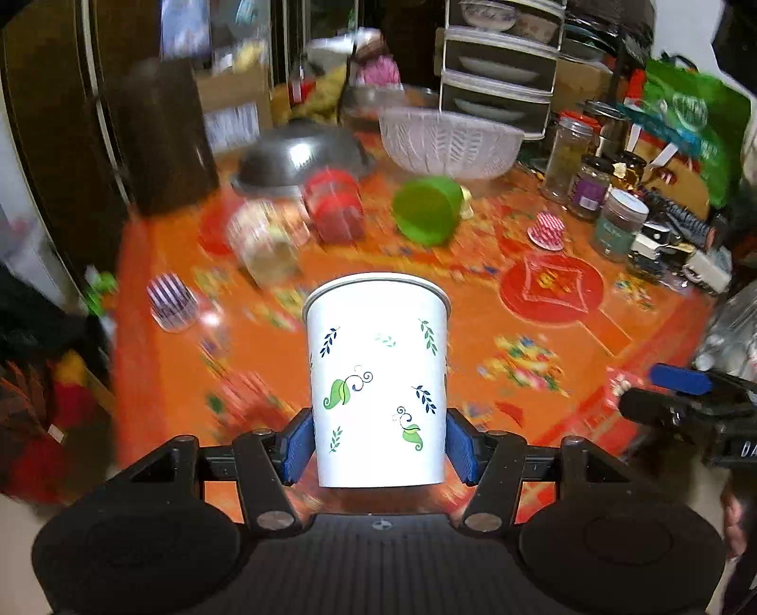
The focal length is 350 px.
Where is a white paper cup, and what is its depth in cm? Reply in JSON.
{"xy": [377, 329], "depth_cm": 12.9}
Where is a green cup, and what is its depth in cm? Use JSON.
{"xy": [426, 206], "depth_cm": 37.5}
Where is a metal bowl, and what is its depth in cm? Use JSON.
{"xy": [287, 154], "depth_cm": 47.5}
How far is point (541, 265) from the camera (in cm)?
39.4
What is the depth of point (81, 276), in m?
0.918
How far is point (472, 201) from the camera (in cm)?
49.0
